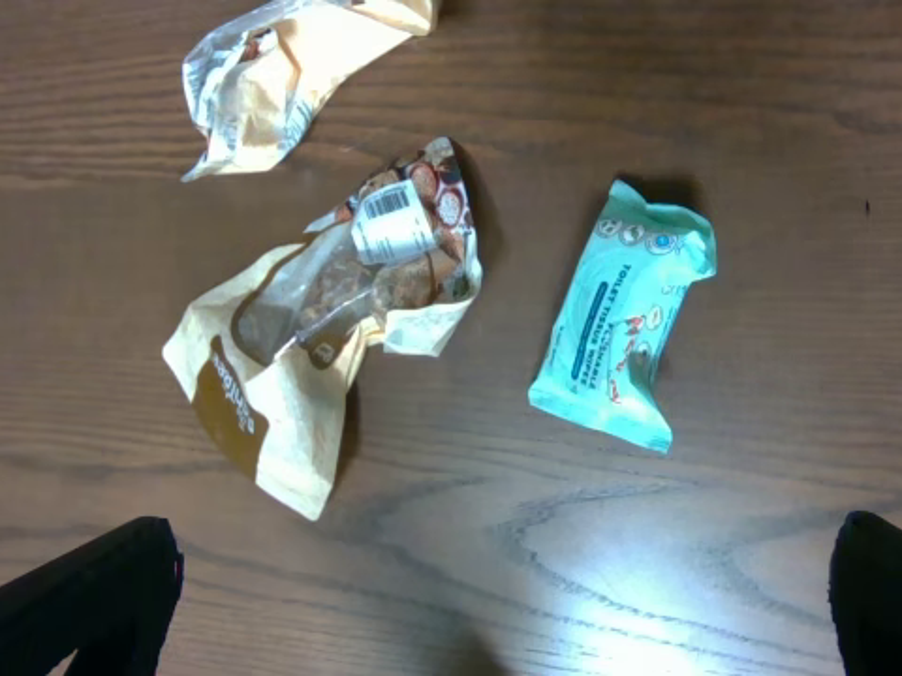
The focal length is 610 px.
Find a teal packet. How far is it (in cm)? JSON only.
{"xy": [653, 245], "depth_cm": 27.9}
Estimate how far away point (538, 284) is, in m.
0.338
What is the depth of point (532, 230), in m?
0.338
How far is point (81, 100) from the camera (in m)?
0.405
